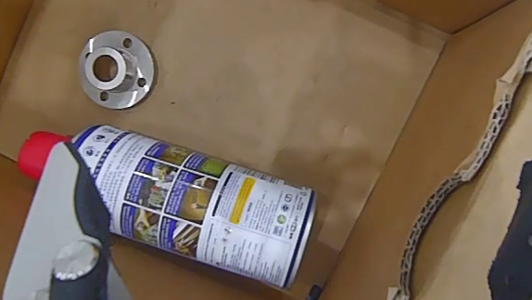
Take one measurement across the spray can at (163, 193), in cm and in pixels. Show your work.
Actual size: about 6.2 cm
Edge pixels: (147, 245), (179, 146)
Size in pixels = sqrt((179 - 147)^2 + (245 - 146)^2) = 104 px
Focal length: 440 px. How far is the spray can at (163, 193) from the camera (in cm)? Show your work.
Depth = focal length * actual size / size in pixels = 440 * 6.2 / 104 = 26.2 cm
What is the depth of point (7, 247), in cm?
23.1
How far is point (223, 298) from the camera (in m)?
0.277
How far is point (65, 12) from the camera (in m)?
0.322
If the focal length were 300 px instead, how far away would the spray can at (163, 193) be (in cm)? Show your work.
Depth = focal length * actual size / size in pixels = 300 * 6.2 / 104 = 17.9 cm
